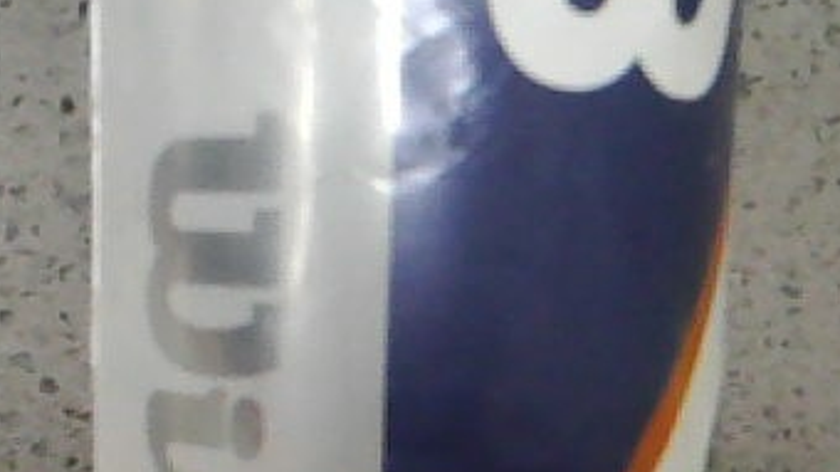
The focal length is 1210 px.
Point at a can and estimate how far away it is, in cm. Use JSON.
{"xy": [401, 369], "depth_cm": 10.5}
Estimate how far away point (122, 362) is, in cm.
11.5
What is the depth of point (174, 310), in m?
0.11
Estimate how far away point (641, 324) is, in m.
0.11
